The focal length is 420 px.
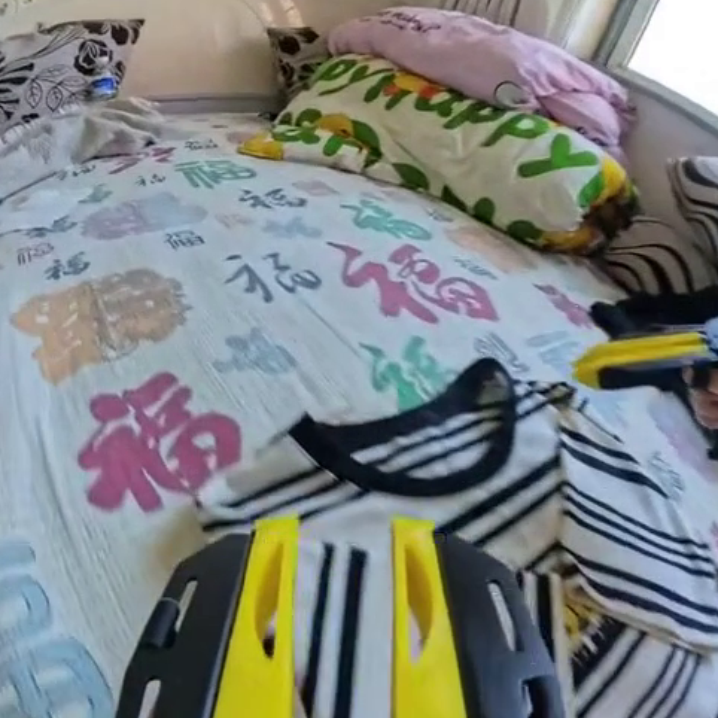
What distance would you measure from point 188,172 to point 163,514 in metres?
0.779

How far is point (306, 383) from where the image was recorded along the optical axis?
391 mm

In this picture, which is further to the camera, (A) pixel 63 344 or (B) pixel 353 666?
(A) pixel 63 344

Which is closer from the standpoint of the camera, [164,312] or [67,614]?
[67,614]

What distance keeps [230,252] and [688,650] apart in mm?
705

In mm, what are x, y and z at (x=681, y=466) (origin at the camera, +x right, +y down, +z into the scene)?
(449, 110, 473)

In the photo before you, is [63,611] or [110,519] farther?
[110,519]

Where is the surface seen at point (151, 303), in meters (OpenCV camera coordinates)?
(-0.228, -0.075, 0.448)

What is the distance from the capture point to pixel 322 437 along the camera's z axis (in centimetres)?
33.7

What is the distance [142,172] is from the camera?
0.805m

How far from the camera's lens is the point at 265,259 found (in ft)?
1.845

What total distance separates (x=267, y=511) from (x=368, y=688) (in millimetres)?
139

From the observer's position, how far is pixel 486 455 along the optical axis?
1.203 ft

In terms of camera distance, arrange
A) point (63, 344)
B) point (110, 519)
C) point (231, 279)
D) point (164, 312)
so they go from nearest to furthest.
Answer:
point (110, 519)
point (63, 344)
point (164, 312)
point (231, 279)

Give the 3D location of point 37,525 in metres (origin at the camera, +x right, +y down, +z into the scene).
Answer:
(-0.223, 0.094, 0.220)

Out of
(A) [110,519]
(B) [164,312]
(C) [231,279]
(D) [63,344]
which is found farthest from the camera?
(C) [231,279]

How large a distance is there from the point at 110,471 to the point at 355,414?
210 millimetres

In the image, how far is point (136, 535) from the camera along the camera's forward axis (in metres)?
0.242

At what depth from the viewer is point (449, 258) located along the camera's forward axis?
0.712 m

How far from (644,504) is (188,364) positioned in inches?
19.70

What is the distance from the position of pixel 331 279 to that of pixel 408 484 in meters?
0.314

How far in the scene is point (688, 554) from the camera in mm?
352

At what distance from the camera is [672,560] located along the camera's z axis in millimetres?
337
